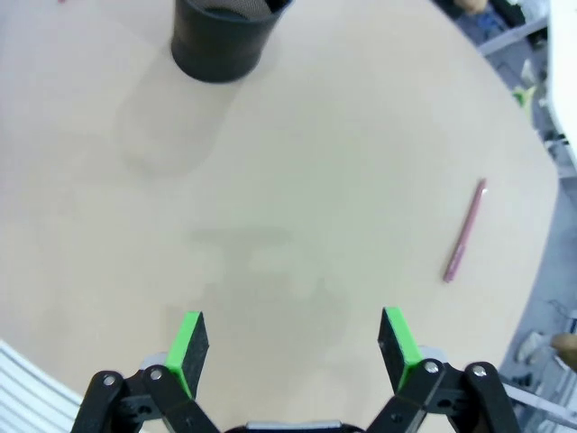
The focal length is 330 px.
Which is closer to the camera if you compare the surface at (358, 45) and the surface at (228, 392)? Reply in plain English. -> Measured from the camera, the closer of the surface at (358, 45) and the surface at (228, 392) is the surface at (228, 392).
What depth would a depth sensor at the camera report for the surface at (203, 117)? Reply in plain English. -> Looking through the camera, the surface at (203, 117) is about 10.0 in away.
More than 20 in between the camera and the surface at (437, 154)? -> No.
